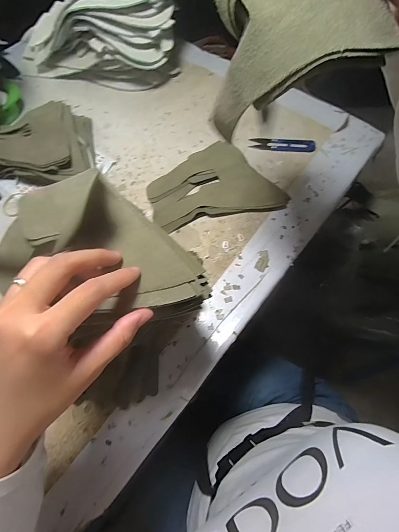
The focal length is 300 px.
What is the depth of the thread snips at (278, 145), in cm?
48.9
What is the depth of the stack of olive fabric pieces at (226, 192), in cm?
45.7
